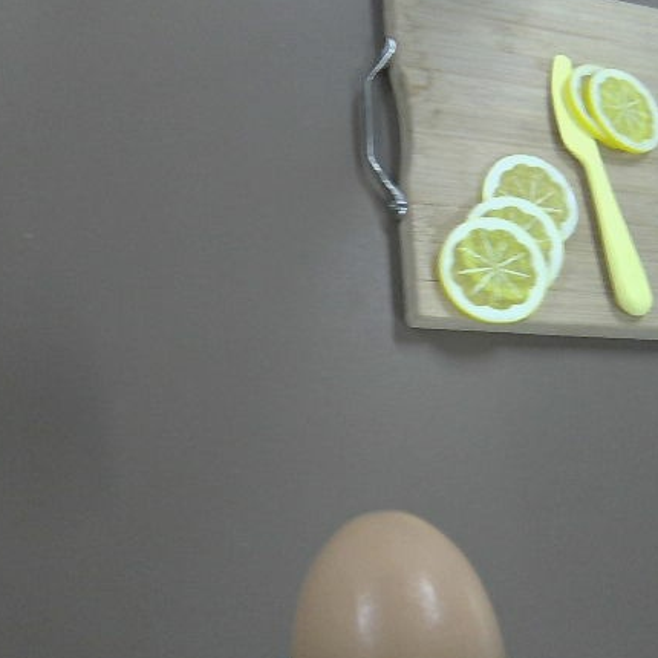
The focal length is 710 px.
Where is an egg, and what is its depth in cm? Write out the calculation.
Position in the image: (395, 608)
Opposite edges: (300, 596), (487, 596)
Span in the image = 487 − 300 = 187 px
True span ≈ 3.9 cm
Distance = focal length × true span ÷ span in the image = 710 × 3.9 ÷ 187 = 14.8 cm
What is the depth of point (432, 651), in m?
0.13
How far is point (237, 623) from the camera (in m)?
0.29
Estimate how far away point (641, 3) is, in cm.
51.4
